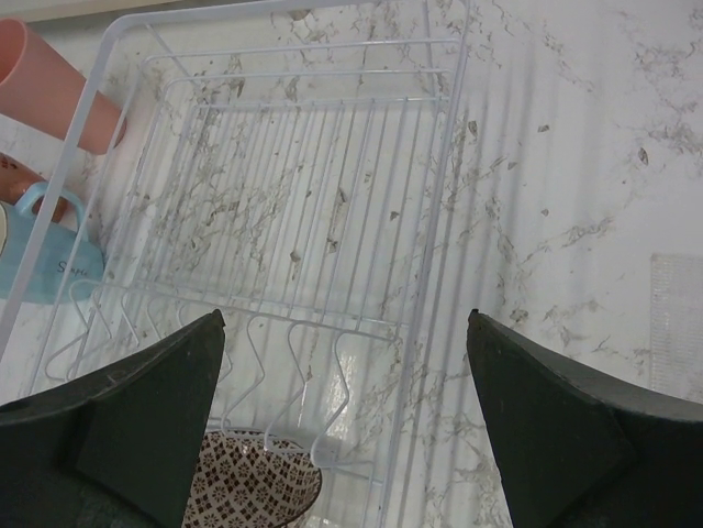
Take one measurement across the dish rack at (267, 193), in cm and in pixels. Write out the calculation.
Actual size ≈ 30.5 cm
Edge pixels: (43, 204), (429, 270)
Size in pixels = √((429 - 43)² + (270 - 204)²) = 392 px
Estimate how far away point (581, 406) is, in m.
0.076
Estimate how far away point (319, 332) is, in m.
0.358
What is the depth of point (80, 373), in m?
0.424
